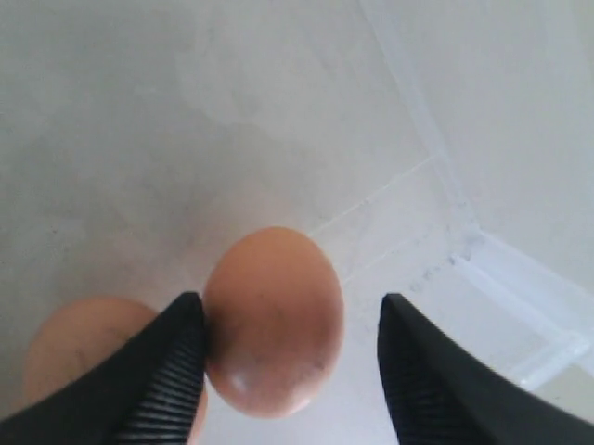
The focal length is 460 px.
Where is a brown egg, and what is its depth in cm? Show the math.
Position in the image: (273, 297)
Edges: (269, 228), (279, 416)
Apparent size = sqrt((279 - 269)**2 + (416 - 228)**2) = 188 px
Actual size ~ 5.0 cm
Distance = focal length * actual size / apparent size = 460 * 5.0 / 188 = 12.2 cm
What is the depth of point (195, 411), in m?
0.111
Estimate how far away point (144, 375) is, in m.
0.080
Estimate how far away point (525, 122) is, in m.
0.186
